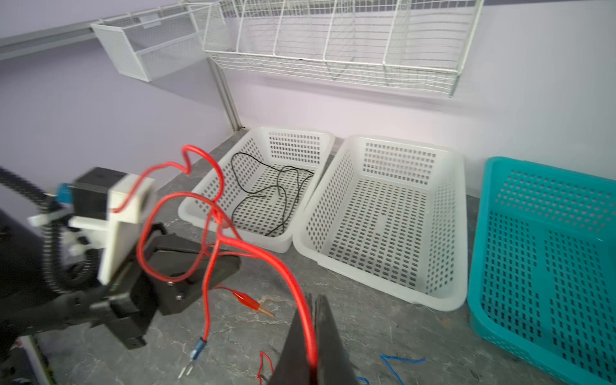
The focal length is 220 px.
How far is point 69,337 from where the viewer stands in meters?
0.405

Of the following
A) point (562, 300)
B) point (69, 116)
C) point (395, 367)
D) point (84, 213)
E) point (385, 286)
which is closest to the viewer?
point (84, 213)

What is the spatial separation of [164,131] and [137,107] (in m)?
0.092

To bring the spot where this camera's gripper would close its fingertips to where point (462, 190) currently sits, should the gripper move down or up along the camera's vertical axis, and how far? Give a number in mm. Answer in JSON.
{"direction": "up", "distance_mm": 41}

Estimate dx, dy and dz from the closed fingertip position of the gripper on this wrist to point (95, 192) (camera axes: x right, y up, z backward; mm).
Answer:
(-159, 45, -66)

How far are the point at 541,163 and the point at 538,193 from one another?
0.062 m

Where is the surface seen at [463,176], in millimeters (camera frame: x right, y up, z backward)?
(298, 15, -423)

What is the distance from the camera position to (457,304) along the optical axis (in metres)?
0.278

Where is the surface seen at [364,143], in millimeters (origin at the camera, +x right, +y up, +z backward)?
(139, 100, -560)

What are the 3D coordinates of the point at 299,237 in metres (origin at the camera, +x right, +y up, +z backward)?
(-0.020, -0.085, -0.372)

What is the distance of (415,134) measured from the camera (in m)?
0.557

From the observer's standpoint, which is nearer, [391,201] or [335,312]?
[335,312]

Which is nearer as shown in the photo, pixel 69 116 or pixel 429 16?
pixel 429 16

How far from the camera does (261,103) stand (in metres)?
0.783

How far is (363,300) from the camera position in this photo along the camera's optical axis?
39.1 centimetres

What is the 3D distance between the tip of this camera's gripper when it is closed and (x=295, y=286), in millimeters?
13

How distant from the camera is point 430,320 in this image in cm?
35.8

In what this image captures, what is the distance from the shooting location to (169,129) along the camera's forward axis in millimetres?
710

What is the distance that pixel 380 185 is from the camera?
0.569m

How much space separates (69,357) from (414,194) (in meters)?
0.744

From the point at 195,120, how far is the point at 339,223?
2.081 feet

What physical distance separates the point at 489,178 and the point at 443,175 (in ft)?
0.299

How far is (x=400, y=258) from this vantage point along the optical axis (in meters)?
0.429

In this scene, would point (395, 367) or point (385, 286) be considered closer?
point (385, 286)

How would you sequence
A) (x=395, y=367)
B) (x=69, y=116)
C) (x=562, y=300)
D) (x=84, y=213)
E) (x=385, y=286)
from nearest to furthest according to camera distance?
(x=84, y=213), (x=385, y=286), (x=395, y=367), (x=562, y=300), (x=69, y=116)

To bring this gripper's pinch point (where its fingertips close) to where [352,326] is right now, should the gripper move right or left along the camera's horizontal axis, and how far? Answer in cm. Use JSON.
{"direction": "right", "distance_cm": 7.1}

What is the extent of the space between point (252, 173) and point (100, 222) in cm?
47.7
